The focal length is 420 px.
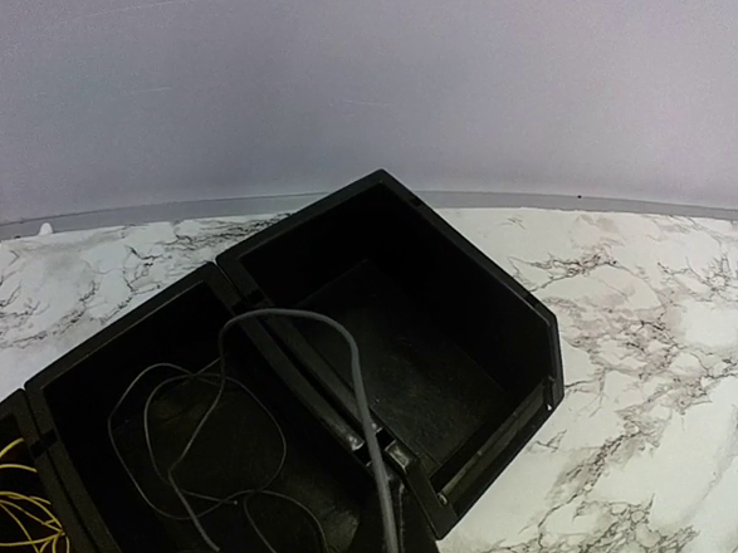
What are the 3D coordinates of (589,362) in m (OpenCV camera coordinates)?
(0.168, 0.065, 0.290)

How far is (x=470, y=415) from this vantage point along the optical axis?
25.6 centimetres

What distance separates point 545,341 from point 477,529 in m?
0.119

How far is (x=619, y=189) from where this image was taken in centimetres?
42.3

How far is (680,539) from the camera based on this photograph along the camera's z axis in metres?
0.207

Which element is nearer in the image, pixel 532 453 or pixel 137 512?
pixel 137 512

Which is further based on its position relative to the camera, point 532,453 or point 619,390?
point 619,390

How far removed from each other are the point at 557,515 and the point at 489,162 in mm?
299

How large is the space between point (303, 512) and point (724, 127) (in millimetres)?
559

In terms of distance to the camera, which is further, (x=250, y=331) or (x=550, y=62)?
(x=550, y=62)

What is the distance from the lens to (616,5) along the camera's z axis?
0.800ft

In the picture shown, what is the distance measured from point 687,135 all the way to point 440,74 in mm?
301

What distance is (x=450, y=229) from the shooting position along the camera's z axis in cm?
24.0

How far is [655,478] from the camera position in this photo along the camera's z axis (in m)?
0.236

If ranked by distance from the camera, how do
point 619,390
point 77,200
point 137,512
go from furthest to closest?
point 77,200 > point 619,390 > point 137,512

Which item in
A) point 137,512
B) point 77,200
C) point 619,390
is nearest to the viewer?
point 137,512

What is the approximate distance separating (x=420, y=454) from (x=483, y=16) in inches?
11.66

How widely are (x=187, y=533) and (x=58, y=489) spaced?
87 millimetres

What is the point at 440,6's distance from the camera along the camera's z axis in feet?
0.813

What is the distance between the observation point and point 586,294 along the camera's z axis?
32.9 cm

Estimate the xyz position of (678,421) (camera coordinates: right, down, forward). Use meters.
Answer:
(0.248, 0.116, 0.264)

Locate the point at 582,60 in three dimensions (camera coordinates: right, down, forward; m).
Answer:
(0.173, -0.179, 0.287)

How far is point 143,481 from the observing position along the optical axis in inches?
8.09
